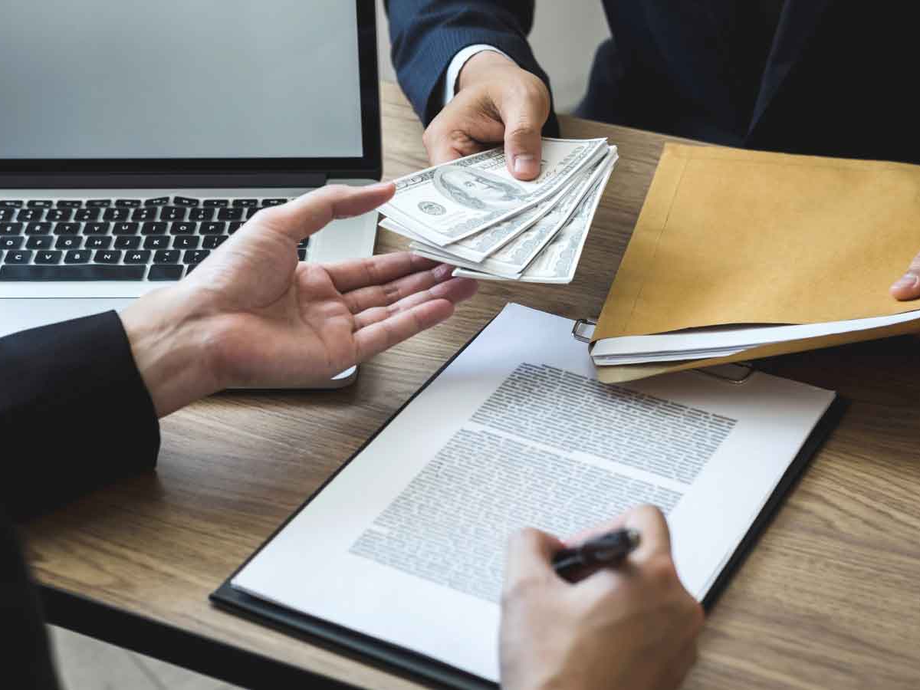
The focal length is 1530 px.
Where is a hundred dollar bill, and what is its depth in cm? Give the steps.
Location: (483, 192)
Edge pixels: (387, 216), (606, 145)
Span in the image = √((606 − 387)² + (216 − 145)²) = 230 px
Actual span ≈ 14.7 cm
Depth = focal length × actual span / span in the image = 1530 × 14.7 / 230 = 97.8 cm
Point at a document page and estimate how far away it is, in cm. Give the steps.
Location: (527, 477)
Edge pixels: (232, 579), (831, 393)
Span in the image = √((831 − 232)² + (579 − 393)²) = 627 px
Actual span ≈ 34.1 cm
Depth = focal length × actual span / span in the image = 1530 × 34.1 / 627 = 83.2 cm
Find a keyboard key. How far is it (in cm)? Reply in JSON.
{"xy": [72, 273], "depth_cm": 97.0}
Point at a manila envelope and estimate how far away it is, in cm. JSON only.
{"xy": [781, 247], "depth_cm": 96.0}
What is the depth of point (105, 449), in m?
0.827
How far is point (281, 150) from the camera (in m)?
1.034
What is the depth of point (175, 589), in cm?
78.8
